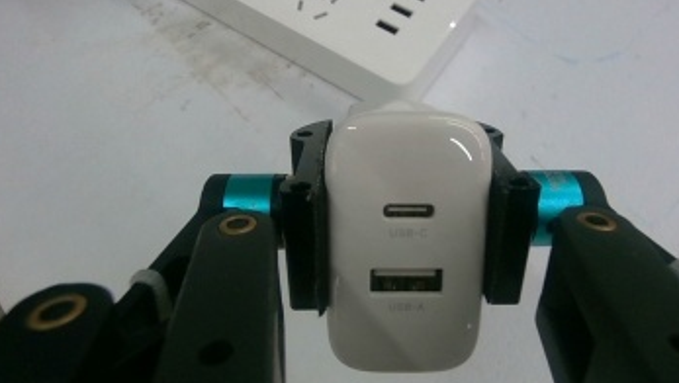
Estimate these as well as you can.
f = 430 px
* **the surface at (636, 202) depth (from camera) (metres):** 0.204
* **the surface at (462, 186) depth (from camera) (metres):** 0.091
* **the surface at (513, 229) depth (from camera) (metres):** 0.087
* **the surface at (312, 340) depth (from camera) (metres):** 0.189
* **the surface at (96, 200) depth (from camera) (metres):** 0.220
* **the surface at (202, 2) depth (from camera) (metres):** 0.258
